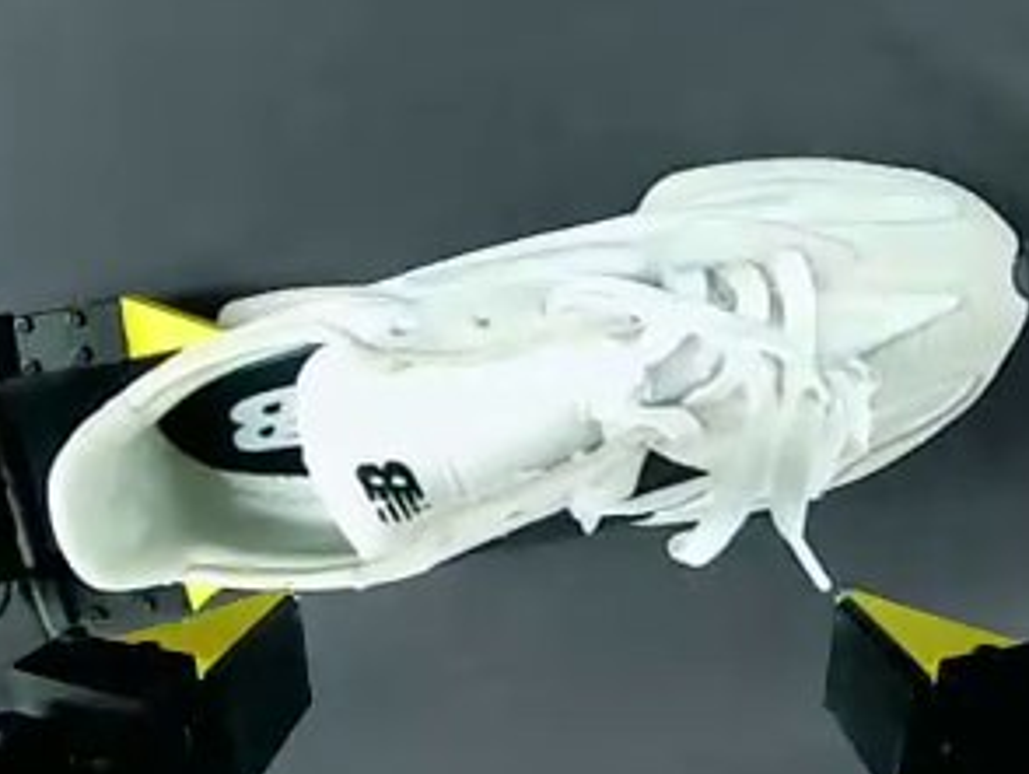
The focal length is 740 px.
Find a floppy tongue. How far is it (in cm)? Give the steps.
Pixel: (414, 439)
Endpoints: (303, 450), (593, 446)
Size in the image = √((593 − 303)² + (450 − 446)²) = 290 px
Physical size ≈ 6.6 cm
Depth = focal length × physical size / size in the image = 740 × 6.6 / 290 = 16.8 cm
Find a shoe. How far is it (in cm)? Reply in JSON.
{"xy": [708, 358], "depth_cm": 16.7}
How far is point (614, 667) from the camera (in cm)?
26.8
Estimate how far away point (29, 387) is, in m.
0.20
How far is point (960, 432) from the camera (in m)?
0.25
